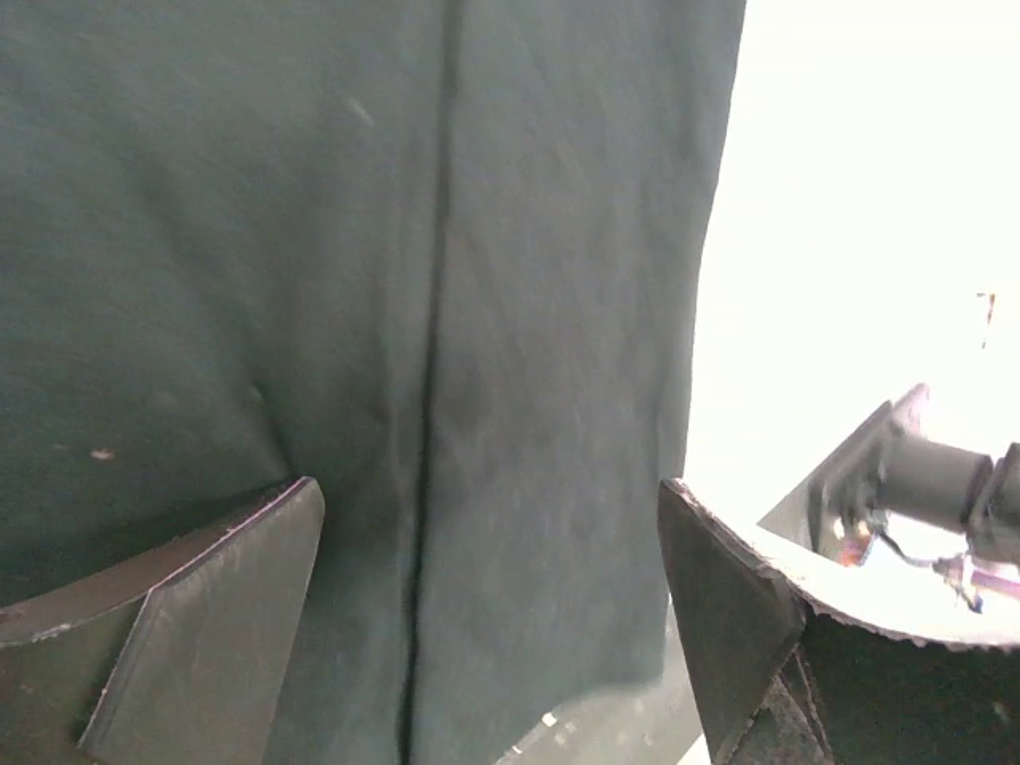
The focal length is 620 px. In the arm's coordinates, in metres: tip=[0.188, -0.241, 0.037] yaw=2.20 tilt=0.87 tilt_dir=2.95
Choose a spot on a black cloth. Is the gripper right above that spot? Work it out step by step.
Black cloth: at (362, 246)
Going straight down, the gripper lands at: (429, 460)
Gap right in the image ~ -0.016 m
Gap up in the image ~ 0.056 m
Image right, in the arm's axes = (cos(yaw), sin(yaw)) = (cos(2.20), sin(2.20)) = (-0.589, 0.808)
Image up, in the arm's axes = (-sin(yaw), cos(yaw)) = (-0.808, -0.589)
Move = gap right * image right + gap up * image up = -0.016 * (-0.589, 0.808) + 0.056 * (-0.808, -0.589) = (-0.036, -0.046) m
New position = tip + move = (0.188, -0.241) + (-0.036, -0.046) = (0.152, -0.287) m
Distance to move = sqrt((-0.036)**2 + (-0.046)**2) = 0.058 m
Lined up (within 0.02 m)? 0.058 >= 0.02, so no
